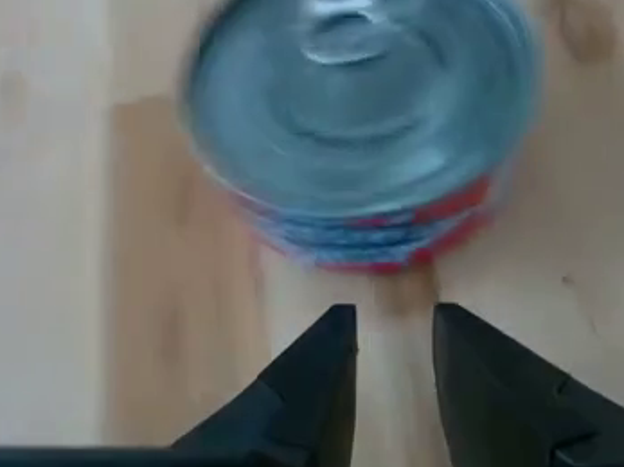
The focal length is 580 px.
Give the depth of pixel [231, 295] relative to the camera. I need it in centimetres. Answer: About 15.1 centimetres
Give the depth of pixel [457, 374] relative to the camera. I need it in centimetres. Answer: About 8.7 centimetres
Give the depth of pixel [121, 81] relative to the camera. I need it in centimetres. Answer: About 19.1 centimetres
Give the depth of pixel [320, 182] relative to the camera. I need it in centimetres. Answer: About 14.6 centimetres
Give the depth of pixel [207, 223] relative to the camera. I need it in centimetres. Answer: About 16.2 centimetres
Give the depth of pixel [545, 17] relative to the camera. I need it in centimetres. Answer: About 17.7 centimetres
